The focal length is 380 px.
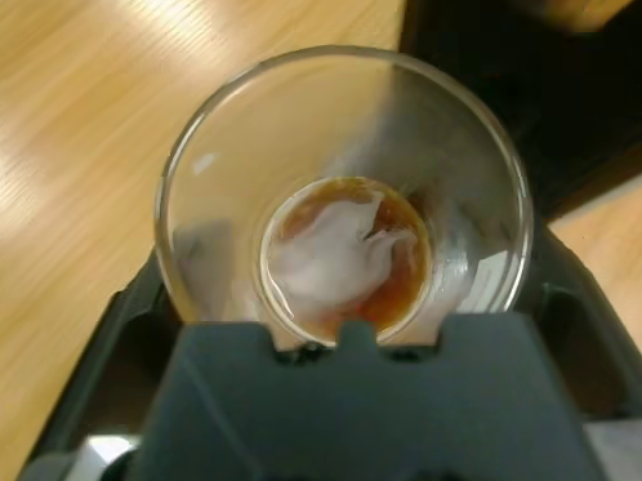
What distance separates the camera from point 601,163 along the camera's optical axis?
10.2cm

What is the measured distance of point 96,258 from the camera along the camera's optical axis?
183 mm

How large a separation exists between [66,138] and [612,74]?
0.740ft

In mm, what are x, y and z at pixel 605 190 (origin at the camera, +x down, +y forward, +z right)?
(-15, 112, 87)

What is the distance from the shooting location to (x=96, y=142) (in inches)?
7.79

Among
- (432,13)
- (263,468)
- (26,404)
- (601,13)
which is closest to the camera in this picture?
(263,468)

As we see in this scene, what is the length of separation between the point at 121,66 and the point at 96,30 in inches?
1.15

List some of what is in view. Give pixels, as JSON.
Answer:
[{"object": "coffee", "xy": [344, 258]}, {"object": "small glass cup", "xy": [342, 199]}]

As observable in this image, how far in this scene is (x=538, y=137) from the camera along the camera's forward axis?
11.1 cm

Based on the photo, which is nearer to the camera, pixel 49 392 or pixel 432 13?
pixel 432 13

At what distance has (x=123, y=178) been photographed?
0.193 metres

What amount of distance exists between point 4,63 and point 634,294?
0.341 meters

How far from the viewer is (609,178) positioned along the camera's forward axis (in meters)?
0.106

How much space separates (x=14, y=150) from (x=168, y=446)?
214 mm

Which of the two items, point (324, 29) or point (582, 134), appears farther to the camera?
point (324, 29)

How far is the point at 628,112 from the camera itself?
0.084 metres

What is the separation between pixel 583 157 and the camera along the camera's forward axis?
0.344 ft

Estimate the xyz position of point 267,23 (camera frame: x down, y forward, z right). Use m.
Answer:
(-0.120, 0.214, -0.029)
